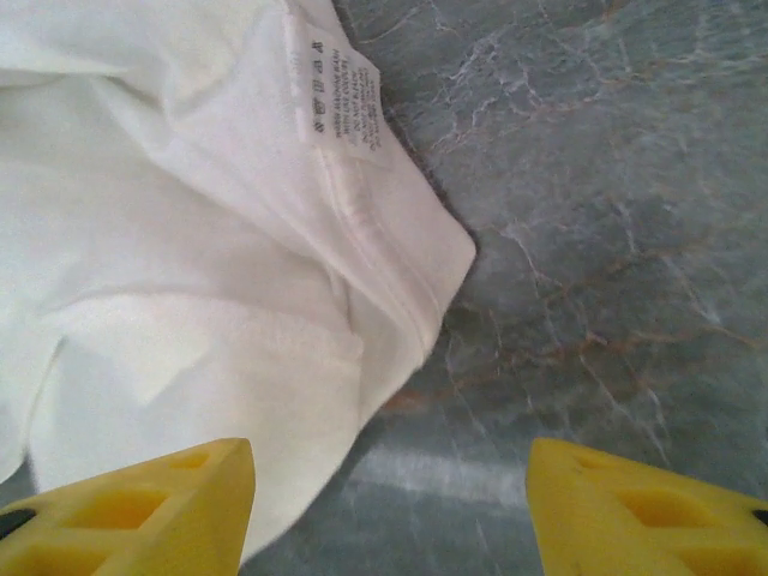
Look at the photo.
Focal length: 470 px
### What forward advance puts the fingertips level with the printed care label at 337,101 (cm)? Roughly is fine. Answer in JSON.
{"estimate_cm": 5}

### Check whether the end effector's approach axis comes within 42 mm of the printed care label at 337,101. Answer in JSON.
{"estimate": false}

